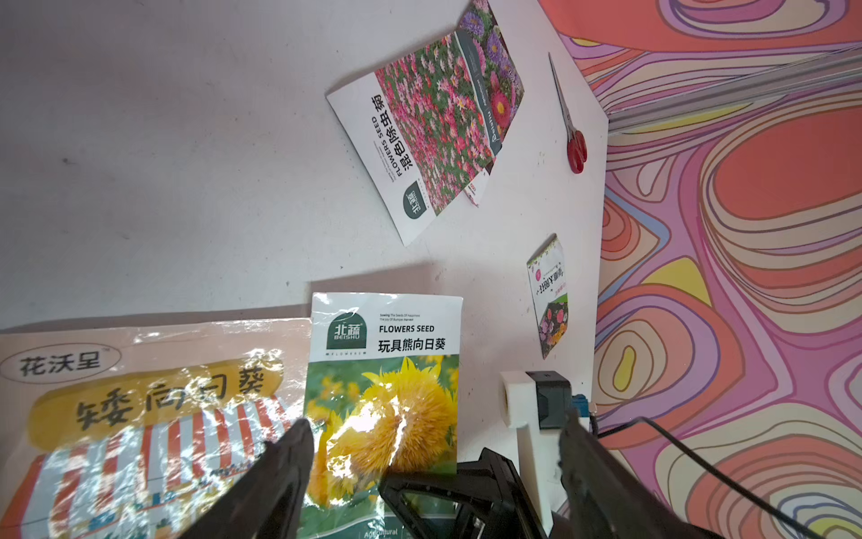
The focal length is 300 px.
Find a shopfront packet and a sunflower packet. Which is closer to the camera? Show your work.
Shopfront packet: pixel (154, 400), depth ≈ 13.7 cm
Sunflower packet: pixel (388, 364), depth ≈ 21.5 cm
Comparison: 13.7 < 21.5
Closer: shopfront packet
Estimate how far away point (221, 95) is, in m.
0.152
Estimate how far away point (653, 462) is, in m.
0.606
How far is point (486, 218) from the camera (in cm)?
32.7
